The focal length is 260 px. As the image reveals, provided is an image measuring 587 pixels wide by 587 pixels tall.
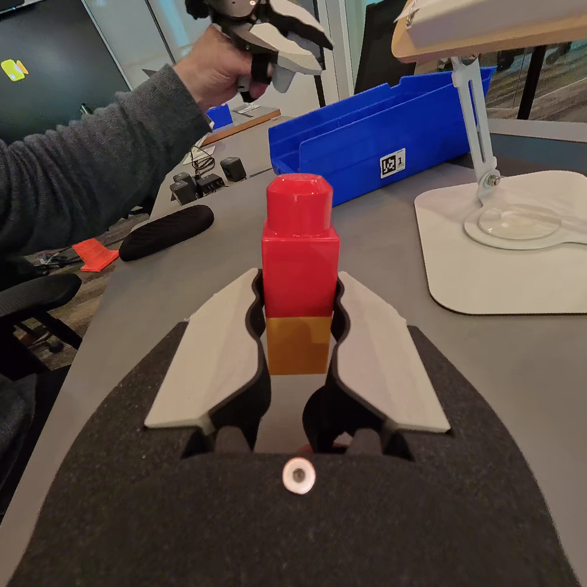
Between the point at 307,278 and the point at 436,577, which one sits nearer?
the point at 436,577

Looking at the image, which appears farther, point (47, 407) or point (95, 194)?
point (95, 194)

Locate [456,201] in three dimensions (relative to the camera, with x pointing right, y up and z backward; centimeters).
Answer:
(19.8, 11.1, -31.5)

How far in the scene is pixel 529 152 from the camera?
0.36 meters

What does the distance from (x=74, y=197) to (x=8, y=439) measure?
0.30 m

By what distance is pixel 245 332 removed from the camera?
8.8 centimetres

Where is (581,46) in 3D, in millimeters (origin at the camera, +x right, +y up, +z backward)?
(3742, 3196, -3346)

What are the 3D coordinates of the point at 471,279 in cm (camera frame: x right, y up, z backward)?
(15.4, 1.2, -22.3)

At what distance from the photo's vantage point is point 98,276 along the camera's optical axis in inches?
94.40

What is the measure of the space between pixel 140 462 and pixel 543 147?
0.54 metres

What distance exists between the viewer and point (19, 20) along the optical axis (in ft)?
7.89

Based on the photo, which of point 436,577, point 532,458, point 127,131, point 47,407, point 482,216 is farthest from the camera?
point 127,131

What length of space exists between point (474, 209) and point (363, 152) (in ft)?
0.53

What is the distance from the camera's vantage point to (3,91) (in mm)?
2611

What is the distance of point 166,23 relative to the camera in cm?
362.4

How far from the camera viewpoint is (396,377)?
0.07 metres

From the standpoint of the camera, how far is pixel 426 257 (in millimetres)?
259

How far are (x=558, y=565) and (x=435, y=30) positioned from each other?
29.9cm

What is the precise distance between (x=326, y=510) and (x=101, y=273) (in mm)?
2960

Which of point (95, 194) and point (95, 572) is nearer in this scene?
point (95, 572)

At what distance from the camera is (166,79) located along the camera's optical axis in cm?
36.6

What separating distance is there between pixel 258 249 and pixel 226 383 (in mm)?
320

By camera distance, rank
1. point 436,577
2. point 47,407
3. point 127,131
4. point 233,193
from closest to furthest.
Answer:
point 436,577, point 47,407, point 127,131, point 233,193
